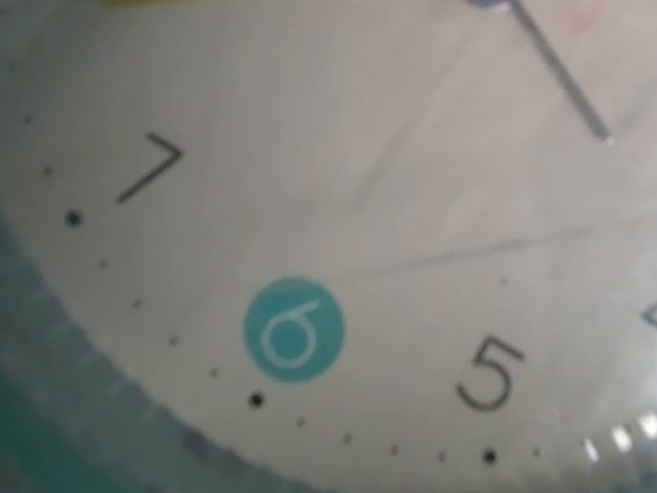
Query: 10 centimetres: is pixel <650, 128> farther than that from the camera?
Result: No
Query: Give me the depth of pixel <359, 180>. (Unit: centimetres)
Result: 7.5 centimetres, roughly.
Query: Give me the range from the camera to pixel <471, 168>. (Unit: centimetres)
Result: The camera is 7.3 centimetres from pixel <471, 168>.
